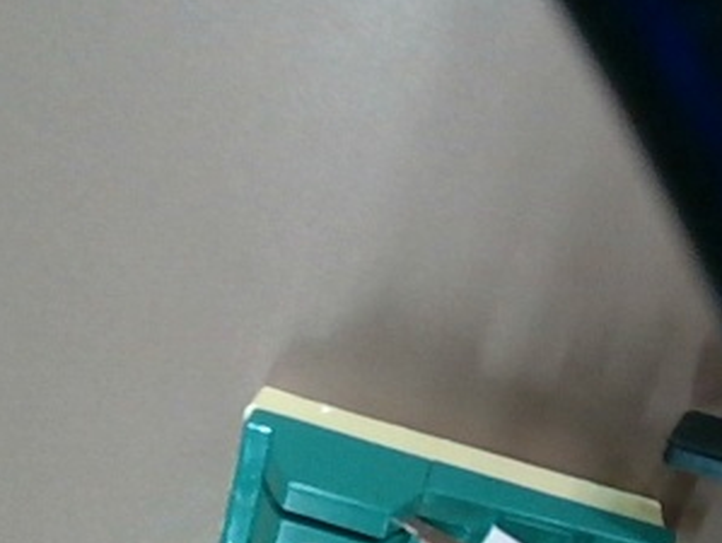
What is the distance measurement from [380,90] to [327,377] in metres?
0.081

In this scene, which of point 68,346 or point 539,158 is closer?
point 539,158

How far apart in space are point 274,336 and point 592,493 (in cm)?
10.0

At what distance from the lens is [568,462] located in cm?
26.1

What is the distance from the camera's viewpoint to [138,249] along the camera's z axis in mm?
269

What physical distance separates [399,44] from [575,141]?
0.051m

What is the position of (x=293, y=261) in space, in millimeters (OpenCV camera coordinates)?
(-19, -2, 262)

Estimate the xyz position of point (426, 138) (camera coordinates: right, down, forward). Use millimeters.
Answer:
(17, -34, 248)

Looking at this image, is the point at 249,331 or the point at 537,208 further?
the point at 249,331

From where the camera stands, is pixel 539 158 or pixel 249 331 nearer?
pixel 539 158

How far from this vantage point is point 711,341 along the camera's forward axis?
24.6cm

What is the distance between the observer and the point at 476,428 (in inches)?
10.39

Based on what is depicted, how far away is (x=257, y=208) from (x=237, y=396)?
5.7cm

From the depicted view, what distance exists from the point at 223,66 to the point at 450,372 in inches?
4.05

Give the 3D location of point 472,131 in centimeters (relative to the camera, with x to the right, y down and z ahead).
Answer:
(2.9, -3.6, 24.5)

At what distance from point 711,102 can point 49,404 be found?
20.6 centimetres

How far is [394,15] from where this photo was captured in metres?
0.242

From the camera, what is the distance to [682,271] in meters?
0.244

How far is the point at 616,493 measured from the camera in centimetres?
25.6

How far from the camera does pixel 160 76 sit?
0.843ft

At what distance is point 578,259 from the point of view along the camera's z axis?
0.814 ft
